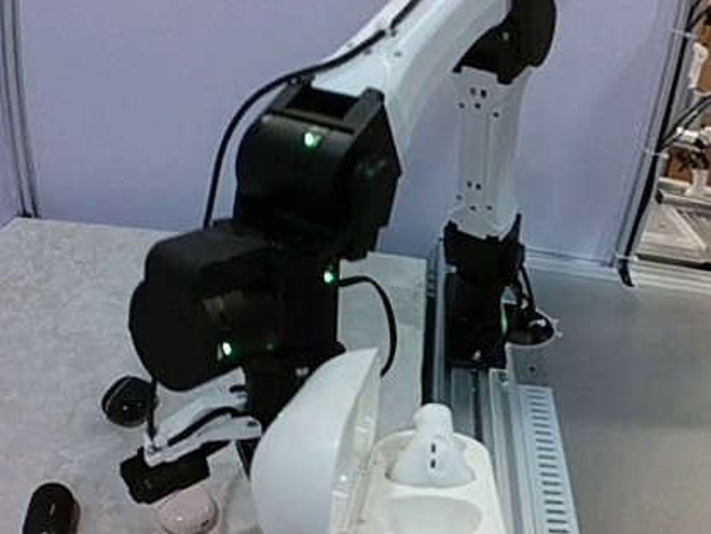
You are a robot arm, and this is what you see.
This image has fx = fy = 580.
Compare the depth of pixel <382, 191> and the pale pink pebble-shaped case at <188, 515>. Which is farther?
pale pink pebble-shaped case at <188, 515>

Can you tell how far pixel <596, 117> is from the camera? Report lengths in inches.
30.2

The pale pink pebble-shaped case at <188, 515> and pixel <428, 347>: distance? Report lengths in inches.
13.6

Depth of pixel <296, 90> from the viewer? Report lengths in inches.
12.9

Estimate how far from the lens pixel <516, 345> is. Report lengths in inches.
26.4

